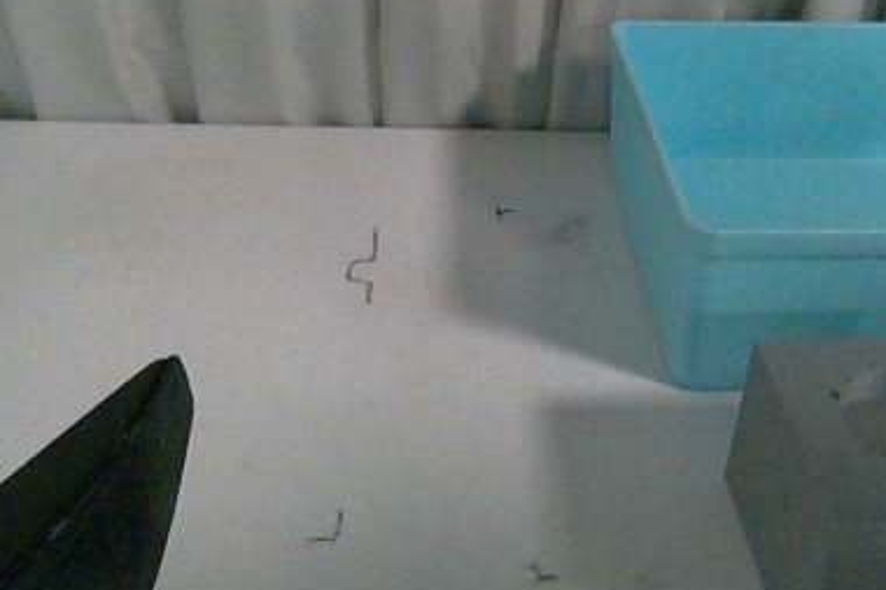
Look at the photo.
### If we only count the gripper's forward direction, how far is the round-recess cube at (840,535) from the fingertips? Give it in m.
The round-recess cube at (840,535) is 0.123 m ahead.

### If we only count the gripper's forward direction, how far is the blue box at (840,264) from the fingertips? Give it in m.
The blue box at (840,264) is 0.258 m ahead.

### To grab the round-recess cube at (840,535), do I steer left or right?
Right, no doubt.

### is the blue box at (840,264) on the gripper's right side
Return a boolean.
True

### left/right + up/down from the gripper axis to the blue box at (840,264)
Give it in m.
Move 0.158 m to the right and 0.172 m down.

